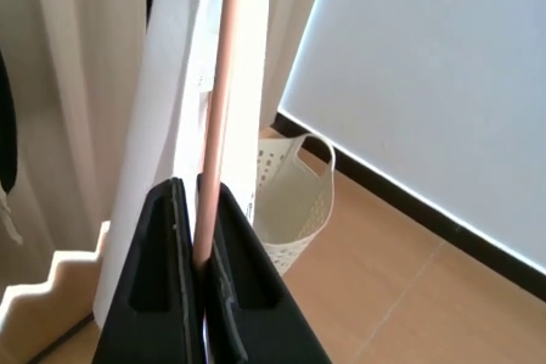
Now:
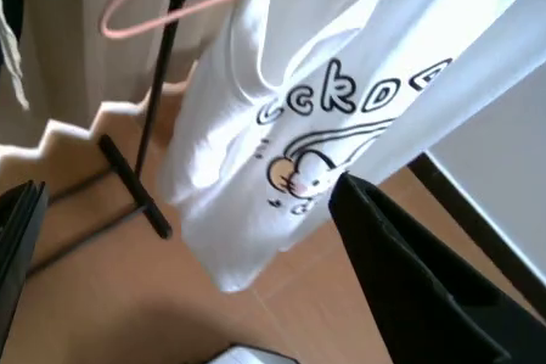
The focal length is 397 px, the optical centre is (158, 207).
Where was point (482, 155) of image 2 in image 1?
[496, 204]
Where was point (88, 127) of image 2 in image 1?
[93, 249]
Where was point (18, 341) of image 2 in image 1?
out of view
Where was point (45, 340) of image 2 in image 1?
out of view
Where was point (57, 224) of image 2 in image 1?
[76, 359]
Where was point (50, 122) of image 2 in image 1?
[56, 253]
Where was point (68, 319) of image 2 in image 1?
out of view
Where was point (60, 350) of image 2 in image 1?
out of view
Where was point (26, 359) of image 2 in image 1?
out of view
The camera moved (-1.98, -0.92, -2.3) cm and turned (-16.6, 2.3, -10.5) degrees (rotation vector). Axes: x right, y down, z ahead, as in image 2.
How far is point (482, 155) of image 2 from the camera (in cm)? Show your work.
Same point in image 1: (496, 204)
Lens distortion: small
Corrected for the turn = (496, 204) rotated by (16.6, -2.3, 10.5) degrees = (482, 149)
Shift in y = 149 − 155 = -6 px, too small to triangulate
Estimated depth ≈ 119.3 cm
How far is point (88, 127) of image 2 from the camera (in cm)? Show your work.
Same point in image 1: (93, 249)
Lens distortion: small
Corrected for the turn = (93, 249) rotated by (16.6, -2.3, 10.5) degrees = (79, 119)
Shift in x = 79 − 88 = -9 px, too small to triangulate
Estimated depth ≈ 132.3 cm
